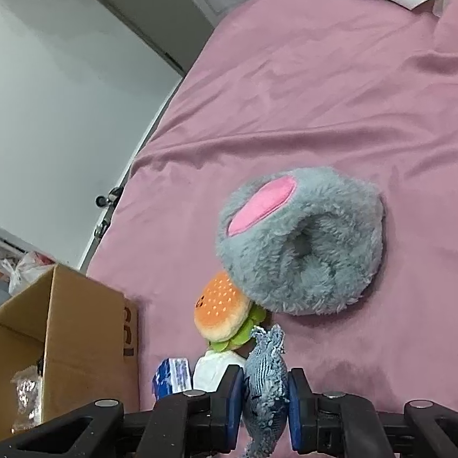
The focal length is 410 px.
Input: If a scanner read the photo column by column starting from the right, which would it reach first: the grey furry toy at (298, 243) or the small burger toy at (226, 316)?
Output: the grey furry toy
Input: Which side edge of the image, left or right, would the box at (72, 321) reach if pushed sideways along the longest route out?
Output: right
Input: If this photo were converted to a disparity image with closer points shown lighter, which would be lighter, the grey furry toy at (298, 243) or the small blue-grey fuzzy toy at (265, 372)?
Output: the small blue-grey fuzzy toy
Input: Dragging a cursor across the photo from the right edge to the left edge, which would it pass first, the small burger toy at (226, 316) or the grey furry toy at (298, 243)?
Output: the grey furry toy
